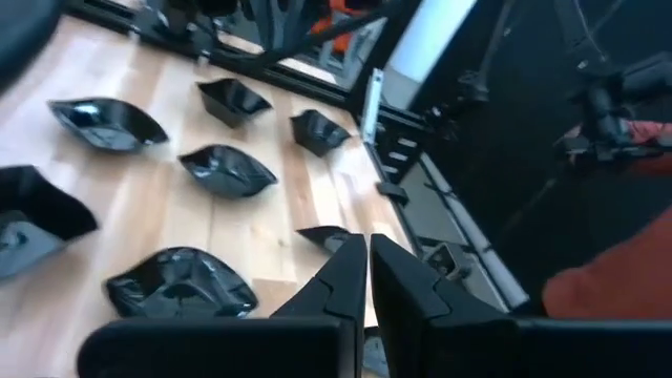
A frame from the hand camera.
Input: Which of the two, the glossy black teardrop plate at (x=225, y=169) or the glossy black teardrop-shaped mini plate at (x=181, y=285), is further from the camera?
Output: The glossy black teardrop plate.
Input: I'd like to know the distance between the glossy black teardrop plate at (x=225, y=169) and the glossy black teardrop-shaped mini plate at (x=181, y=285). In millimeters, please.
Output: 155 mm.
